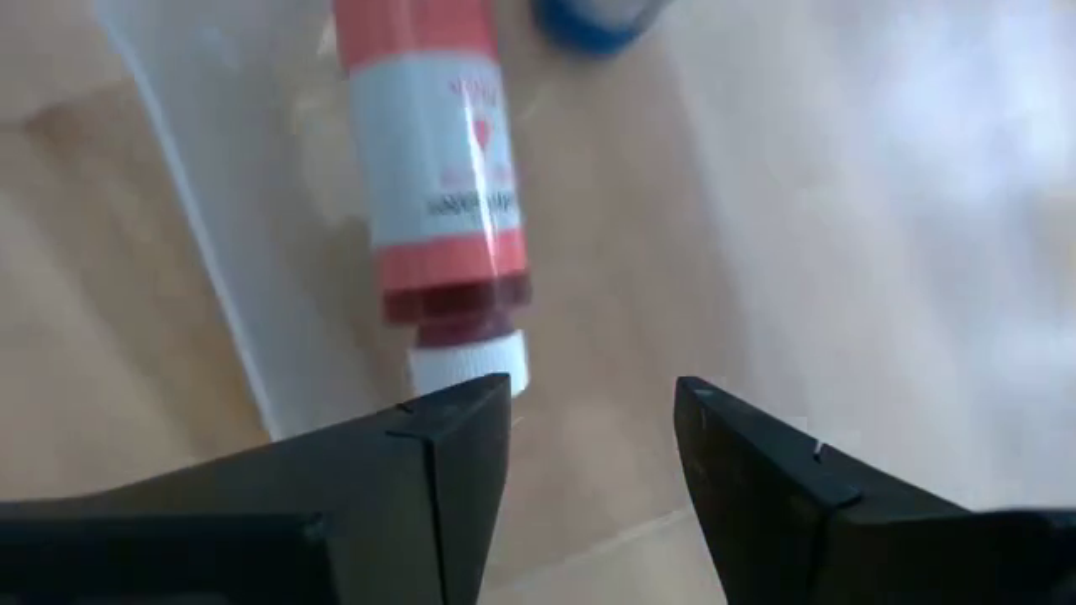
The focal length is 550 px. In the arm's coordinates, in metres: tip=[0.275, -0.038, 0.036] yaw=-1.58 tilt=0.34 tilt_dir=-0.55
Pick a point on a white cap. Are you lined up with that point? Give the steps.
White cap: pixel (446, 367)
Spot straight below the gripper: (554, 355)
Offset right in the picture ≈ -0.030 m
Offset up in the picture ≈ 0.004 m
Picture right, in the arm's axes = (cos(yaw), sin(yaw)) = (cos(-1.58), sin(-1.58)) = (-0.009, -1.000)
Picture up, in the arm's axes = (-sin(yaw), cos(yaw)) = (1.000, -0.009)
Move = offset right × picture right + offset up × picture up = -0.030 × (-0.009, -1.000) + 0.004 × (1.000, -0.009) = (0.004, 0.030) m
Goal = tip + move = (0.275, -0.038) + (0.004, 0.030) = (0.279, -0.008) m
Distance to move = √(0.004² + 0.030²) = 0.030 m
Lined up (within 0.02 m)? 0.030 ≥ 0.02, so no
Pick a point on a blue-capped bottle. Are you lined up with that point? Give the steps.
Blue-capped bottle: pixel (592, 26)
Spot straight below the gripper: (554, 355)
Offset right in the picture ≈ 0.010 m
Offset up in the picture ≈ 0.092 m
Picture right, in the arm's axes = (cos(yaw), sin(yaw)) = (cos(-1.58), sin(-1.58)) = (-0.009, -1.000)
Picture up, in the arm's axes = (-sin(yaw), cos(yaw)) = (1.000, -0.009)
Move = offset right × picture right + offset up × picture up = 0.010 × (-0.009, -1.000) + 0.092 × (1.000, -0.009) = (0.092, -0.011) m
Goal = tip + move = (0.275, -0.038) + (0.092, -0.011) = (0.367, -0.049) m
Distance to move = √(0.092² + (-0.011)²) = 0.093 m
Lined up (within 0.02 m)? 0.093 ≥ 0.02, so no
